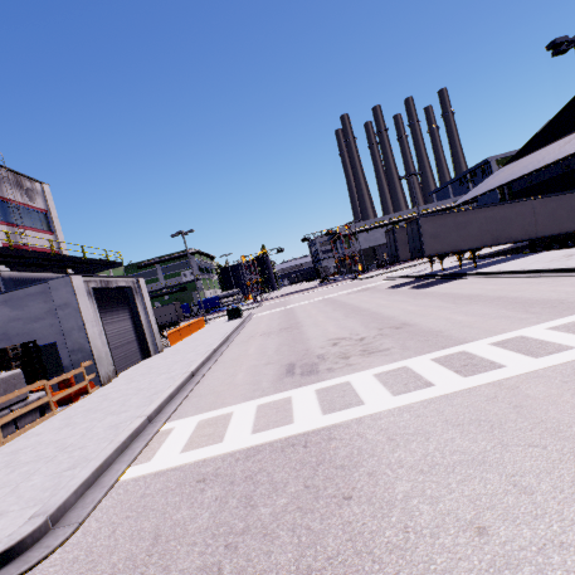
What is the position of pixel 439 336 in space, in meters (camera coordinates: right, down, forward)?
(4.35, 1.43, 11.40)

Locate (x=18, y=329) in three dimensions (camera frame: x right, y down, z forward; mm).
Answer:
(-11400, 1803, 17103)

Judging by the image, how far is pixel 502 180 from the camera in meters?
34.0

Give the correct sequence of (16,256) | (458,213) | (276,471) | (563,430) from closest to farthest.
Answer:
(563,430) < (276,471) < (16,256) < (458,213)

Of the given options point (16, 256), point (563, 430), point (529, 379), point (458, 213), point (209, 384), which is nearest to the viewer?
point (563, 430)

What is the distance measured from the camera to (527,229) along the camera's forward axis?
88.2 ft

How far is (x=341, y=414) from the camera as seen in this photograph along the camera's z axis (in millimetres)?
7352

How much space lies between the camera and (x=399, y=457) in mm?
5260

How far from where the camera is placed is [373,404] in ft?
24.4

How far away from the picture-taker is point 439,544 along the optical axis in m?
3.54

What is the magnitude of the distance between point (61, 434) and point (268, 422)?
20.1ft

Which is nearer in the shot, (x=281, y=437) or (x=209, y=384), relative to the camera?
(x=281, y=437)

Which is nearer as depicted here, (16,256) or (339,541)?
(339,541)

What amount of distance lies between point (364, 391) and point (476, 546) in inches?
193

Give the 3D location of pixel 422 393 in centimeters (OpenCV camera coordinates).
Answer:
(250, 197, 737)

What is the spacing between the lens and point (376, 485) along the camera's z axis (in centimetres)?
475

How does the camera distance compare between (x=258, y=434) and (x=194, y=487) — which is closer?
(x=194, y=487)

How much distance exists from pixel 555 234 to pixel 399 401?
1019 inches

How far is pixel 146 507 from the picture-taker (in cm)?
571

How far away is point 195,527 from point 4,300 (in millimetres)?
16510

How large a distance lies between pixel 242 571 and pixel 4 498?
5.37m

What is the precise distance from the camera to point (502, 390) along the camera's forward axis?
21.4 feet

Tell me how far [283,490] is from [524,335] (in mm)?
7138
